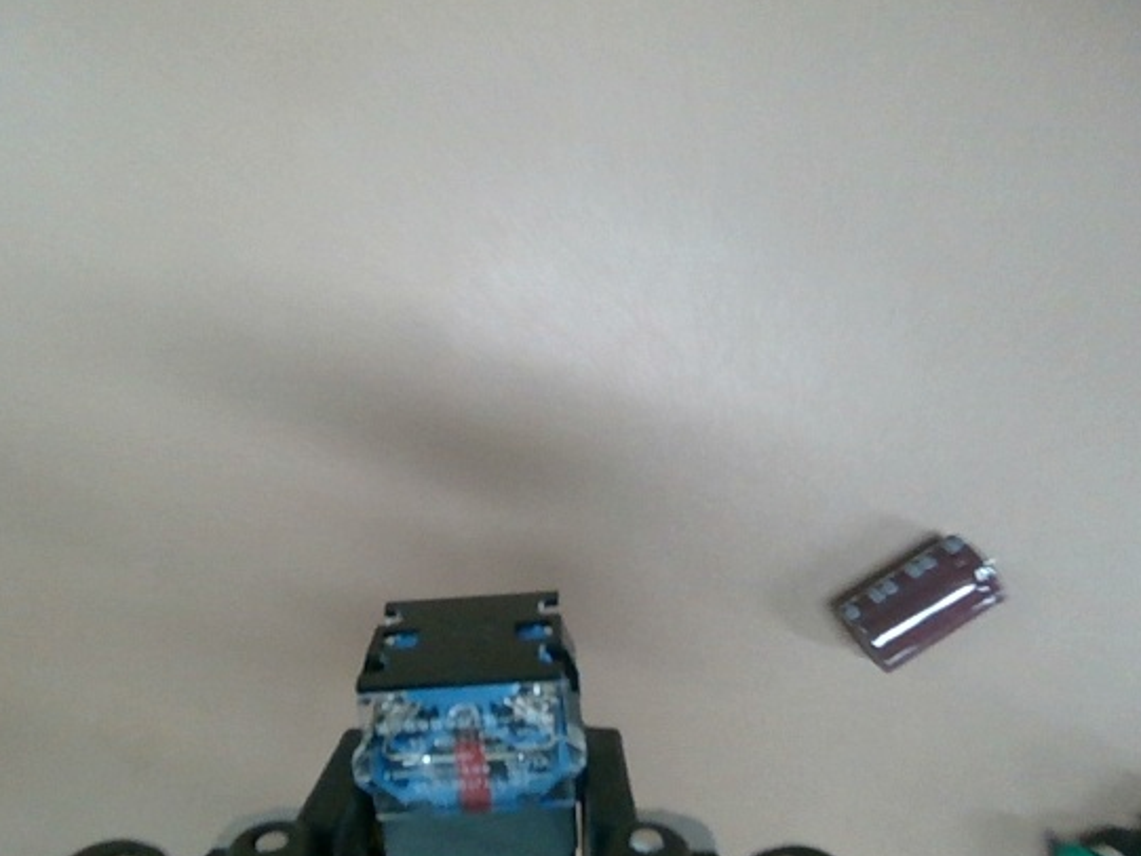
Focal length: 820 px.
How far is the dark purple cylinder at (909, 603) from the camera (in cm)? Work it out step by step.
Real span ~ 5.5 cm
Edges: (854, 639), (984, 556)
Span in the image = sqrt((984 - 854)**2 + (639 - 556)**2) = 154 px
Distance from the camera = focal length * real span / span in the image = 820 * 5.5 / 154 = 29.3 cm
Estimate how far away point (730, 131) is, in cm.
29.4
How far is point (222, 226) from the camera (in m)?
0.302
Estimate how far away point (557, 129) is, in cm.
29.5
